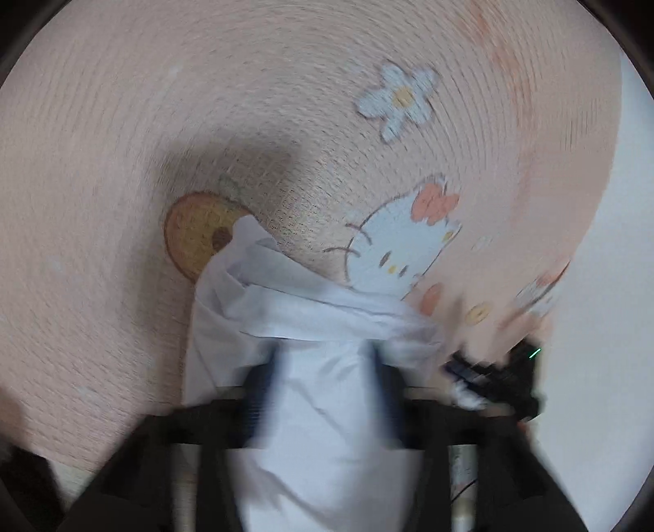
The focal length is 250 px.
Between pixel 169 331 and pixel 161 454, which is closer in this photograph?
pixel 161 454

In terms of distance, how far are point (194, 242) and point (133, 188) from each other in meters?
0.058

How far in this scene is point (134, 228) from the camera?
0.125 metres

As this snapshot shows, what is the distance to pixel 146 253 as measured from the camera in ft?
0.429

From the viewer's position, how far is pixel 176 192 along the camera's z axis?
0.131 meters

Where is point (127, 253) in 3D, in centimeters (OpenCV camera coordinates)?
(-12.2, -1.6, 12.2)

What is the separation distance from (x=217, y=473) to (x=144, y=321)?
0.120m

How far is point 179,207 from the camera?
0.450ft

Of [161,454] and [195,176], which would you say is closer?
[161,454]

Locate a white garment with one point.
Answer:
(319, 310)

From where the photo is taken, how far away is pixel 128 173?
108mm

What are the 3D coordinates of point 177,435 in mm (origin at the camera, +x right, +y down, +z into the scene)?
(-45, 48, 57)

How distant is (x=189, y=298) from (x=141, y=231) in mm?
56

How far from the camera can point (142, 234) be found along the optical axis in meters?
0.128

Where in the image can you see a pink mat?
(122,163)

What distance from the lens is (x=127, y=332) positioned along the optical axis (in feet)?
0.383

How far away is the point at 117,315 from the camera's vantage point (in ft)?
0.373

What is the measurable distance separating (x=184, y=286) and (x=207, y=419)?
110mm
